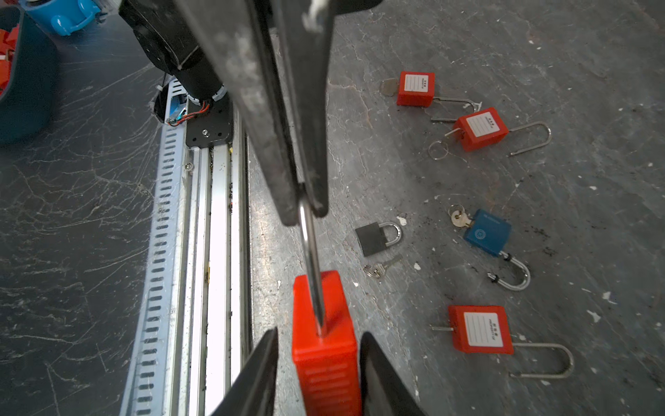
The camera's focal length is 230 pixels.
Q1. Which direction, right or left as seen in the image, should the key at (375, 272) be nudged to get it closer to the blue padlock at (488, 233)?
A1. right

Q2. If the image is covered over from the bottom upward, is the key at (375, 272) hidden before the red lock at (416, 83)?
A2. yes

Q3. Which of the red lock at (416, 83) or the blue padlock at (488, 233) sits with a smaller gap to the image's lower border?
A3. the blue padlock

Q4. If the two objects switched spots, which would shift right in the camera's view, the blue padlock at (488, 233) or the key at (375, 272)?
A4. the key

